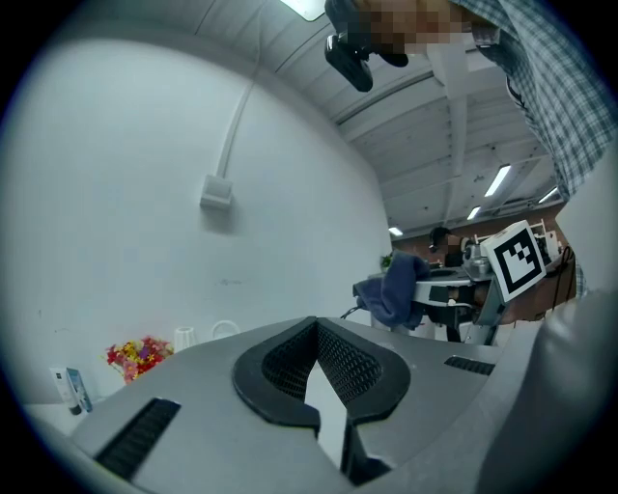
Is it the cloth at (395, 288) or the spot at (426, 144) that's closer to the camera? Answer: the cloth at (395, 288)
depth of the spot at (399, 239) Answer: 509.5 cm
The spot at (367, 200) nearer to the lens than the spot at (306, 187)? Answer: no
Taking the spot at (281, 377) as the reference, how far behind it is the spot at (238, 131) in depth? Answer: 41.1 cm
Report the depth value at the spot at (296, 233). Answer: 62.6 cm
